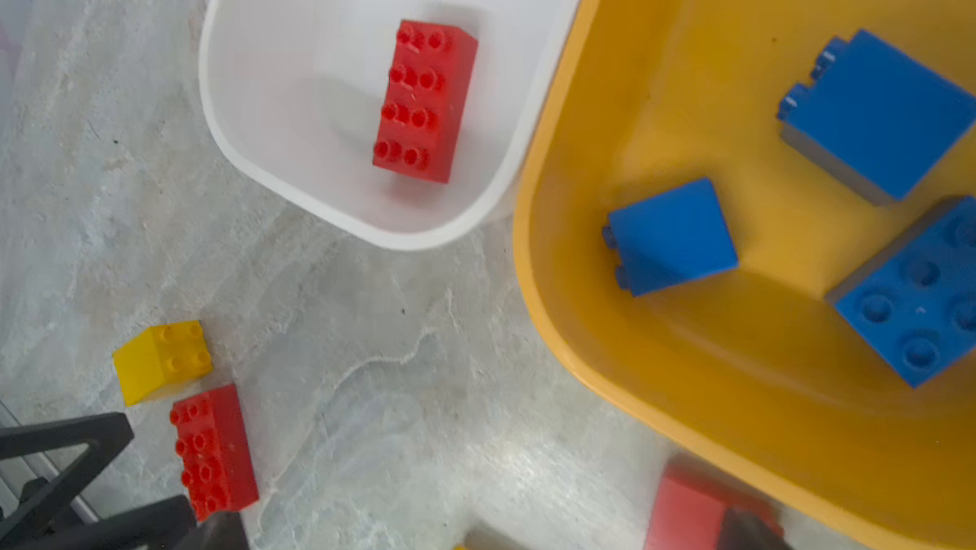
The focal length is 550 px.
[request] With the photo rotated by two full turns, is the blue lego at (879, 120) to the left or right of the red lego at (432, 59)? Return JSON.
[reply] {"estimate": "right"}
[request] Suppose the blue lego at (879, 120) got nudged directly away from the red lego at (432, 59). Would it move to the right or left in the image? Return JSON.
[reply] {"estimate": "right"}
